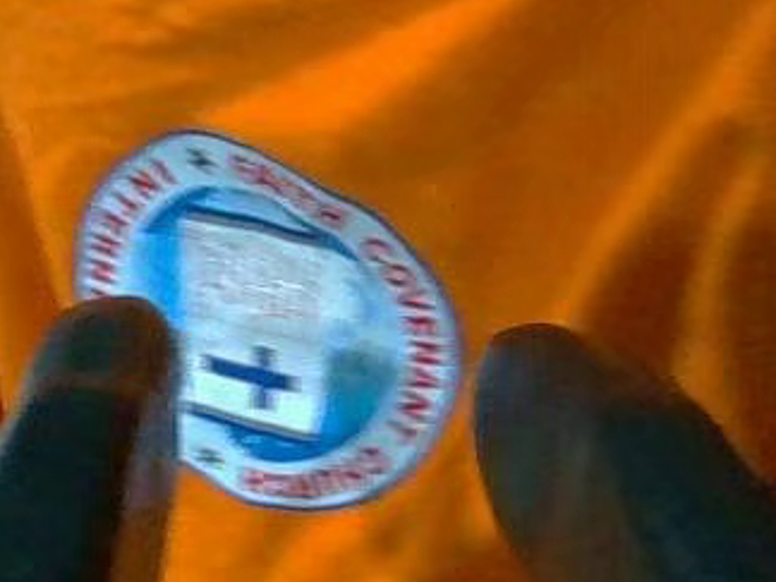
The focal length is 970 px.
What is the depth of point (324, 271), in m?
0.183
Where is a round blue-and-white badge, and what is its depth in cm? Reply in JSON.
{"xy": [271, 326], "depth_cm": 19.3}
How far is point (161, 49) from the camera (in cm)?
18.0
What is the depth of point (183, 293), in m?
0.198
